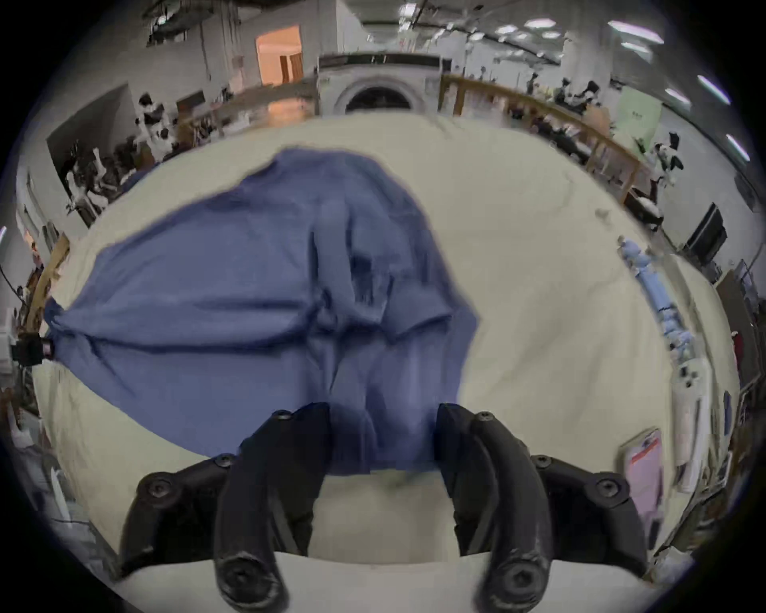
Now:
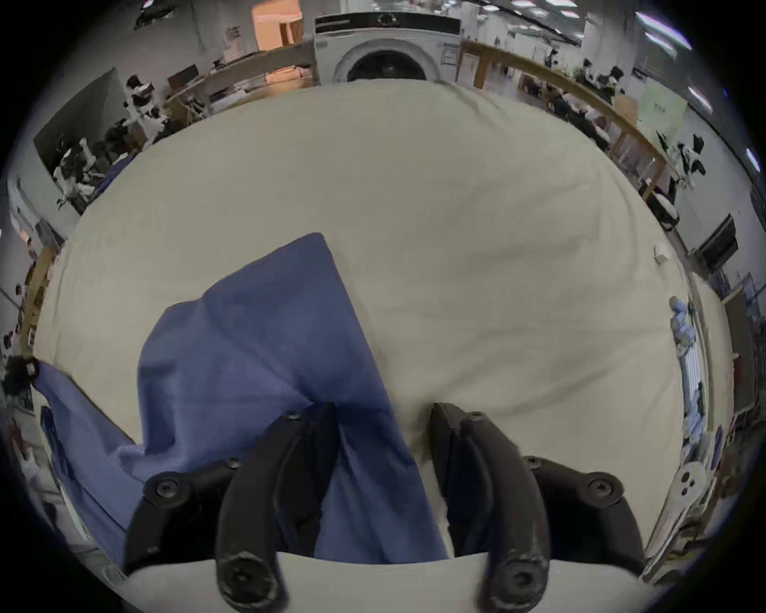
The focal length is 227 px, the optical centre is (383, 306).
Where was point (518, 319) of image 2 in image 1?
[455, 214]
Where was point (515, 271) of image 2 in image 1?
[453, 196]
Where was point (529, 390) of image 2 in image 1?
[466, 245]
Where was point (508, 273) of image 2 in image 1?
[448, 197]
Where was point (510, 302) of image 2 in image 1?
[449, 207]
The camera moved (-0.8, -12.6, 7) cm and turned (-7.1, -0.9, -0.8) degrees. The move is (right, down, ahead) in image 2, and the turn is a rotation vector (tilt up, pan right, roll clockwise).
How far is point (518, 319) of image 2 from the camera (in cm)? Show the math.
In image 1: (455, 214)
Lens distortion: too large to triangulate
Estimated depth: about 12.7 cm
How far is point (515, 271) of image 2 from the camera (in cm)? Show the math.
In image 1: (453, 196)
Lens distortion: too large to triangulate
Estimated depth: about 14.1 cm
